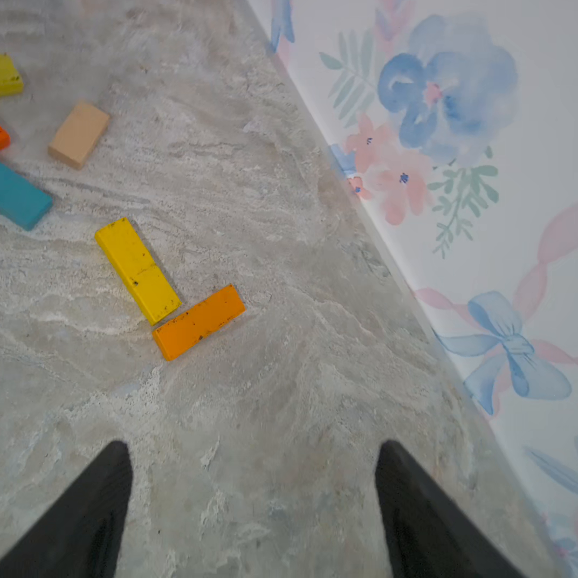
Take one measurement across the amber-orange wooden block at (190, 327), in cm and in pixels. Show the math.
Actual size ≈ 8.7 cm
Endpoints: (159, 348), (239, 295)
Apparent size = √((239 − 159)² + (348 − 295)²) = 96 px
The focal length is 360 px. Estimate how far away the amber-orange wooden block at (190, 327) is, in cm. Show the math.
Distance from the camera = focal length × actual size / apparent size = 360 × 8.7 / 96 = 32.6 cm
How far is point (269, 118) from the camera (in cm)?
47.8
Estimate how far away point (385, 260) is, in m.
0.506
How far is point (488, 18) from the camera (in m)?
0.362
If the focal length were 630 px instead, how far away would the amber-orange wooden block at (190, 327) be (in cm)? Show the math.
Distance from the camera = focal length × actual size / apparent size = 630 × 8.7 / 96 = 57.1 cm
